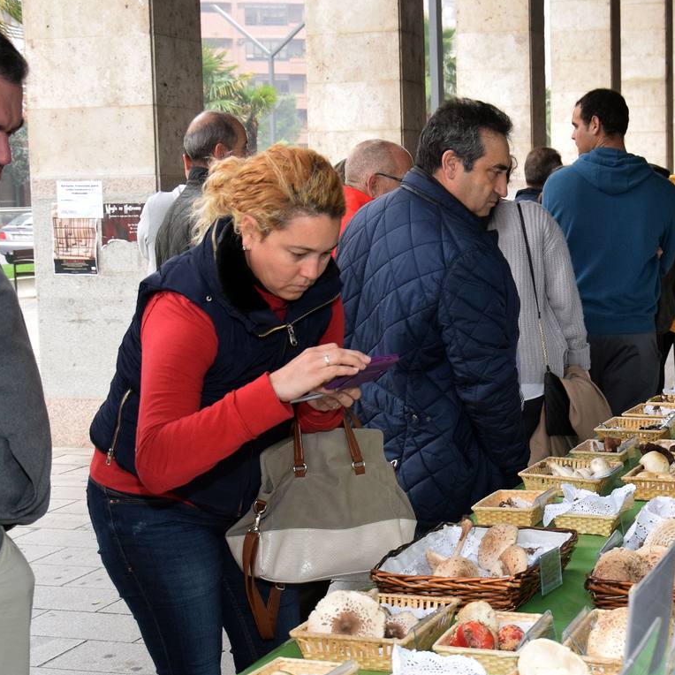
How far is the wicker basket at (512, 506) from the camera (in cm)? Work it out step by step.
Endpoints: (472, 507), (545, 508)
Real size ~ 16.8 cm
Apparent size = sqrt((545 - 472)**2 + (508 - 507)**2) = 73 px
Focal length ~ 1180 px
Depth = focal length * real size / apparent size = 1180 * 16.8 / 73 = 271.6 cm
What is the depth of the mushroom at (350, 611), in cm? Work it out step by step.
Endpoints: (304, 623), (385, 630)
Real size ~ 13.9 cm
Apparent size = sqrt((385 - 304)**2 + (630 - 623)**2) = 81 px
Depth = focal length * real size / apparent size = 1180 * 13.9 / 81 = 202.5 cm
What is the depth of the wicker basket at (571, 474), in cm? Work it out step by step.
Endpoints: (520, 474), (620, 474)
Real size ~ 26.4 cm
Apparent size = 620 - 520 = 100 px
Depth = focal length * real size / apparent size = 1180 * 26.4 / 100 = 311.5 cm
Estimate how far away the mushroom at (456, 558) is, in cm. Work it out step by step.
Endpoints: (465, 519), (465, 577)
Real size ~ 11.2 cm
Apparent size = 577 - 519 = 58 px
Depth = focal length * real size / apparent size = 1180 * 11.2 / 58 = 227.9 cm
